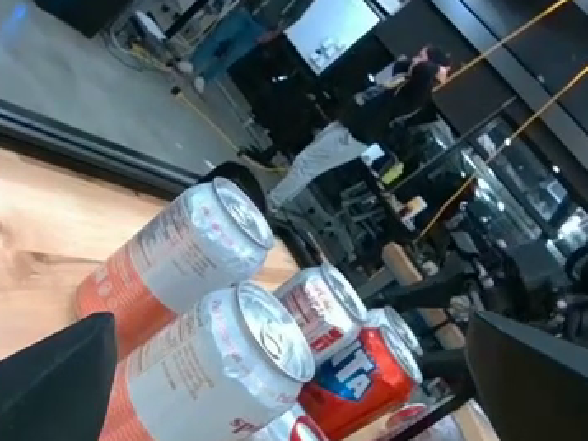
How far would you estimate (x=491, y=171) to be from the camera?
11.682 feet

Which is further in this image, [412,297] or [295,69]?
[295,69]

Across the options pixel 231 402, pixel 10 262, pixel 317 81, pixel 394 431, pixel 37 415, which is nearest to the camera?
pixel 37 415

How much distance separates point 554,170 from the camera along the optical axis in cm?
352.3

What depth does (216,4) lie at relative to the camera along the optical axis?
3.418 meters

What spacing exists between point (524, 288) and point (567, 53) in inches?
145.92

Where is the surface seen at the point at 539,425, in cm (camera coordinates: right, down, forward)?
(3.9, 3.3, 8.7)

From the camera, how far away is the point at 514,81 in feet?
11.975

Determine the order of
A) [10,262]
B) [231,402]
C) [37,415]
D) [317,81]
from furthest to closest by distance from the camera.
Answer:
[317,81]
[10,262]
[231,402]
[37,415]

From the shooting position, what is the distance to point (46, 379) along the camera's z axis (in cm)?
7.2

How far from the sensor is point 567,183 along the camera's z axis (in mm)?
3501

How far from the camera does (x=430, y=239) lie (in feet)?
11.627

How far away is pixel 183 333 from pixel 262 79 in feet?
12.001

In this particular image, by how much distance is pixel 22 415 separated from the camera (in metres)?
0.065

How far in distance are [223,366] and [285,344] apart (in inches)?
1.44

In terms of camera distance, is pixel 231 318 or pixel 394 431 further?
pixel 394 431

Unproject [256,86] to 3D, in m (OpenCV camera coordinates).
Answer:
(-0.272, -0.930, 3.750)

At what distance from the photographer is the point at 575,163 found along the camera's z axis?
11.525 ft

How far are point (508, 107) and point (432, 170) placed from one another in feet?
2.082

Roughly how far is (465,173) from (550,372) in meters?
3.662

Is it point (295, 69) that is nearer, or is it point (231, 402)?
point (231, 402)

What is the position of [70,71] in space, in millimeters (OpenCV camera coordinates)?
(-1034, -688, 2400)

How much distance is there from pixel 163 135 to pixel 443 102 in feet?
6.284
